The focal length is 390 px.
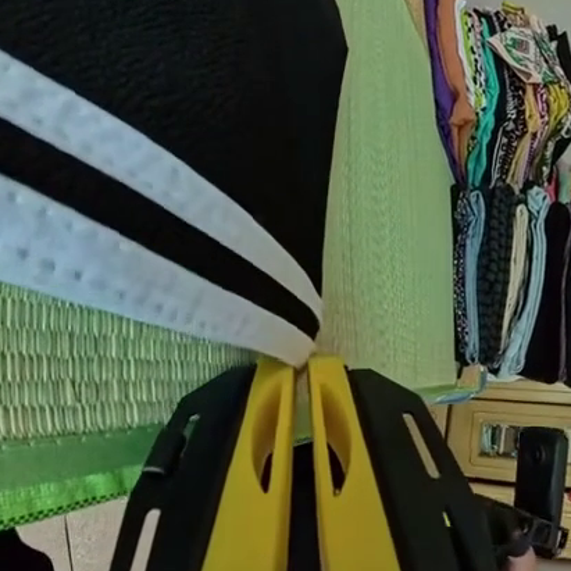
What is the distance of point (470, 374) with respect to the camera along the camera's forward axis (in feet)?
3.207

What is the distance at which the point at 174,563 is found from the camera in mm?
57

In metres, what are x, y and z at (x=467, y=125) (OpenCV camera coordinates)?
(0.439, -0.415, 0.894)

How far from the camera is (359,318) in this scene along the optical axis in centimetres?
36.3

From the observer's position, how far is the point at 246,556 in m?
0.059

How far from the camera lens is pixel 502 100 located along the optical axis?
843 mm

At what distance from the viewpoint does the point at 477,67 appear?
2.832 feet

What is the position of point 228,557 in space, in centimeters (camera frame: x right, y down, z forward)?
(-1.1, 4.8, 5.9)

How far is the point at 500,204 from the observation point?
0.930 meters

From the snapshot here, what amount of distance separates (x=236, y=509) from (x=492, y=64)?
1.133 metres

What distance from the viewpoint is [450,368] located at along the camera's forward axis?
873 millimetres

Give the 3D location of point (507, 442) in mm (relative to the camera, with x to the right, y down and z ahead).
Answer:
(1205, 794, 1778)

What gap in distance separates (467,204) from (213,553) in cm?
109.2

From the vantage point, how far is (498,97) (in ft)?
2.779
